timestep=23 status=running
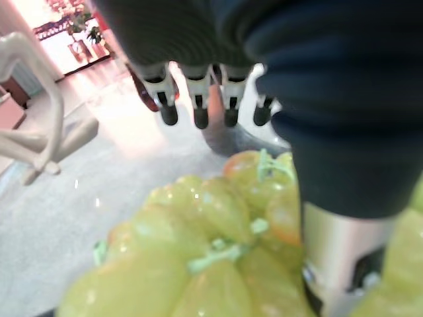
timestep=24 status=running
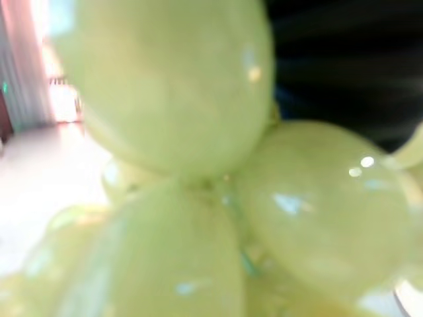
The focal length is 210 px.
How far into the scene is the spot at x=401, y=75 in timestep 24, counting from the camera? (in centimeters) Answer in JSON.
{"estimate_cm": 5.3}
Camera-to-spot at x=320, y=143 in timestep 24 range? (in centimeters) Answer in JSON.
{"estimate_cm": 7.6}
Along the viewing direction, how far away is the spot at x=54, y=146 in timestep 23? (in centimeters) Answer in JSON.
{"estimate_cm": 25.7}
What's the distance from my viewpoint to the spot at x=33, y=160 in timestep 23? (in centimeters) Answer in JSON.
{"estimate_cm": 25.0}
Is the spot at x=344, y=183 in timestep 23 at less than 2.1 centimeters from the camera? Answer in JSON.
{"estimate": false}
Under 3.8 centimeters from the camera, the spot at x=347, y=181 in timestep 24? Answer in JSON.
{"estimate": false}
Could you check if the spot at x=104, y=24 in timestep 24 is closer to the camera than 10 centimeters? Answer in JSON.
{"estimate": true}
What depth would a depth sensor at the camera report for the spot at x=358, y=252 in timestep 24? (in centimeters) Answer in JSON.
{"estimate_cm": 8.7}
